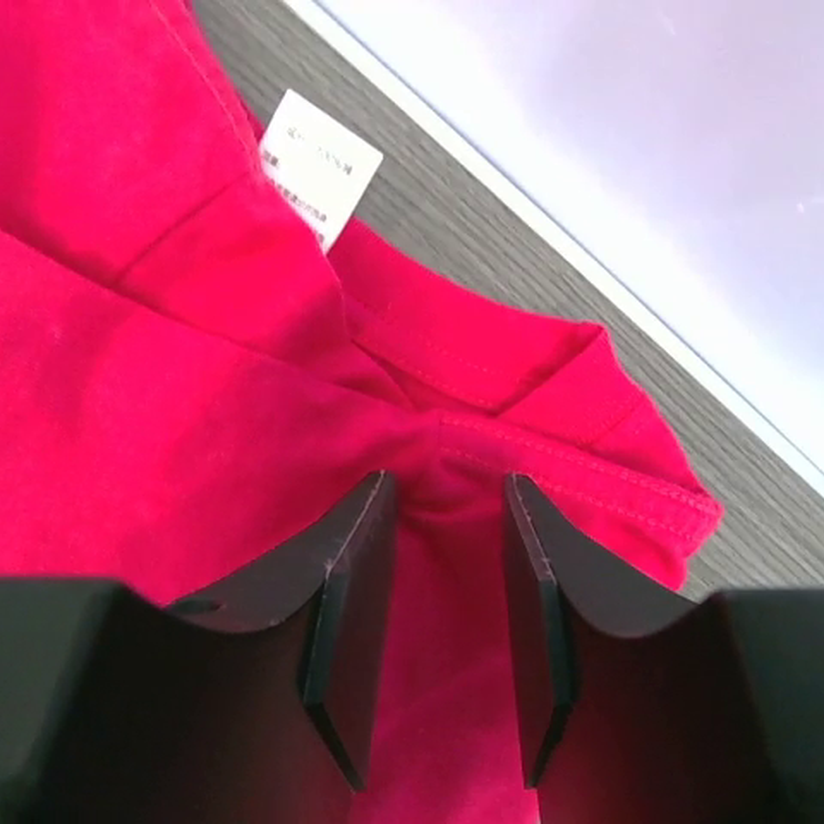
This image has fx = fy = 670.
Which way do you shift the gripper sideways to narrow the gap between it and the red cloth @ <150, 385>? left
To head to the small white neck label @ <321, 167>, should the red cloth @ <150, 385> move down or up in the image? up
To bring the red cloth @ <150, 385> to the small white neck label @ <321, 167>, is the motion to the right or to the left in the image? right
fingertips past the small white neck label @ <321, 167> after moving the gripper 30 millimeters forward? no
